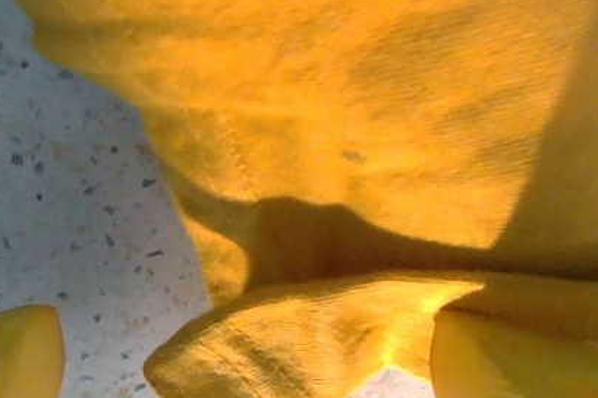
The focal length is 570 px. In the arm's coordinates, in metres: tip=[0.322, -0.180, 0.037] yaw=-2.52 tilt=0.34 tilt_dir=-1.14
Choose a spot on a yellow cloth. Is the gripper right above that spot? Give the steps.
Yellow cloth: pixel (418, 94)
Where the gripper would land: (245, 340)
Error right in the image: about 0.024 m
Error up in the image: about 0.041 m
Image right, in the arm's axes = (cos(yaw), sin(yaw)) = (cos(-2.52), sin(-2.52)) = (-0.813, -0.582)
Image up, in the arm's axes = (-sin(yaw), cos(yaw)) = (0.582, -0.813)
Move = error right * image right + error up * image up = 0.024 * (-0.813, -0.582) + 0.041 * (0.582, -0.813) = (0.004, -0.047) m
New position = tip + move = (0.322, -0.180) + (0.004, -0.047) = (0.326, -0.227) m
Length of the move = sqrt(0.004^2 + (-0.047)^2) = 0.047 m
Lined up (within 0.02 m)? 0.047 >= 0.02, so no
